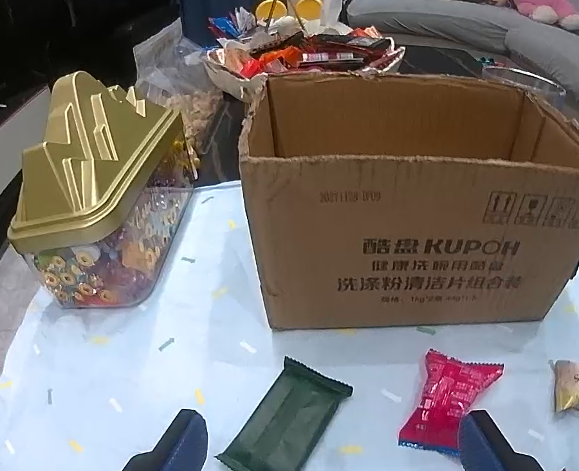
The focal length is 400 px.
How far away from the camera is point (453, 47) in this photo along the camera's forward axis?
5.399 feet

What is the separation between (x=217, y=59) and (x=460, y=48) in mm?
1574

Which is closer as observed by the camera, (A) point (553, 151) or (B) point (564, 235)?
(B) point (564, 235)

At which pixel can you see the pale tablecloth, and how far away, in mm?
(80, 388), 273 mm

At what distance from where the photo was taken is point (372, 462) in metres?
0.214

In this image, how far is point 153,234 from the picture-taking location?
1.156ft

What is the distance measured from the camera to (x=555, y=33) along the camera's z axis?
4.510ft

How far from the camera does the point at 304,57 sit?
0.476 meters

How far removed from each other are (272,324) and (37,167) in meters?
0.226

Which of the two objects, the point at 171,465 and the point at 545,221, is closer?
the point at 171,465

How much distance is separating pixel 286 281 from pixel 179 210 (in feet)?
0.672

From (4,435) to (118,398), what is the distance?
0.124 metres

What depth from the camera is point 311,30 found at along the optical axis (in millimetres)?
760

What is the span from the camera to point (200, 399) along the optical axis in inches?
10.24

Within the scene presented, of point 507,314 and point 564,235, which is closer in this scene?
point 564,235

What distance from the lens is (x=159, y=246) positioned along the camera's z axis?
0.363 m

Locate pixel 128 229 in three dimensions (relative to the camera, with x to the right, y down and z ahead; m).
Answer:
(-0.133, -0.009, 0.310)

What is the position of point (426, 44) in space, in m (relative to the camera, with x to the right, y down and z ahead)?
(0.615, -0.942, 1.666)

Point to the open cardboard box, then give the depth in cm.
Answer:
(421, 253), 23.4 cm
